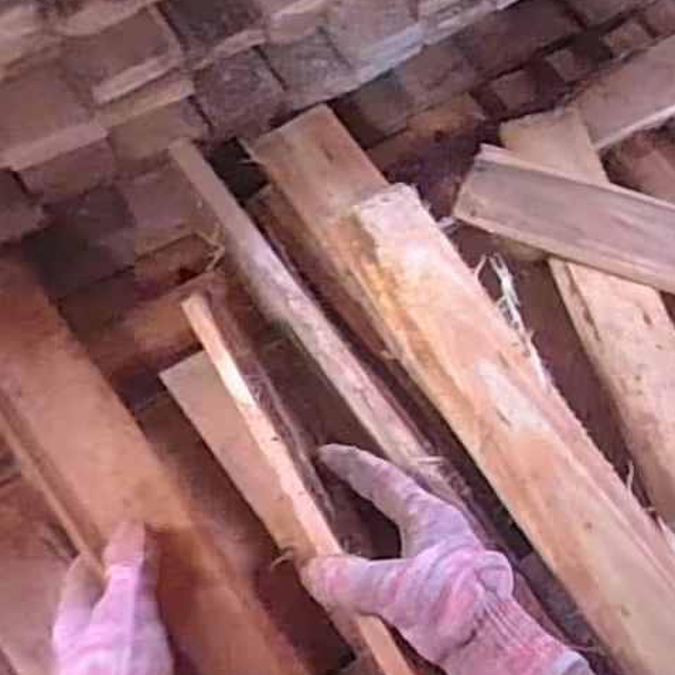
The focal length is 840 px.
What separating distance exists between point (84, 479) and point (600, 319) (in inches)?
14.32

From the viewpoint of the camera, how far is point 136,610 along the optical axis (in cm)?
45.2

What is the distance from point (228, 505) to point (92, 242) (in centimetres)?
23.1

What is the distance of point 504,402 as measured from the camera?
0.512 meters

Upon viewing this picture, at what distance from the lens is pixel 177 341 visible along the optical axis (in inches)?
23.77

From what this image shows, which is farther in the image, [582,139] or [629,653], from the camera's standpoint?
[582,139]

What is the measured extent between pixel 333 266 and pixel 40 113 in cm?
21.2

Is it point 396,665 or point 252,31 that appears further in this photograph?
point 252,31

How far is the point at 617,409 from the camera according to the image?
0.576 m

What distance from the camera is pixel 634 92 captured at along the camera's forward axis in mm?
692

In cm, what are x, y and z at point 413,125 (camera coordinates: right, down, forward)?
(6.8, -18.5, 73.0)

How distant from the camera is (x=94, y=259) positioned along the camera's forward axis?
667 mm

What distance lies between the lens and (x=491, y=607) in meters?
0.430

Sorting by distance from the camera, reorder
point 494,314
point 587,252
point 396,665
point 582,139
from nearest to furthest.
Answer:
1. point 396,665
2. point 494,314
3. point 587,252
4. point 582,139

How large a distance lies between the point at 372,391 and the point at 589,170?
0.255 meters

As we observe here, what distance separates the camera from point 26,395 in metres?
0.532

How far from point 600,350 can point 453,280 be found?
0.428 ft

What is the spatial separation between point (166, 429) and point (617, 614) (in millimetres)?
331

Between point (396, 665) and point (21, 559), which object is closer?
point (396, 665)

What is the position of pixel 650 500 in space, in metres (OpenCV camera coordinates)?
(0.211, 0.110, 0.550)

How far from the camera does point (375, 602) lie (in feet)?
1.392

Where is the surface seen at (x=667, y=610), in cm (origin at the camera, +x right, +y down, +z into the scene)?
(18.9, 15.7, 46.8)

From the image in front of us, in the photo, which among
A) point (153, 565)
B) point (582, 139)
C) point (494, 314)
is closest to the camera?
point (153, 565)
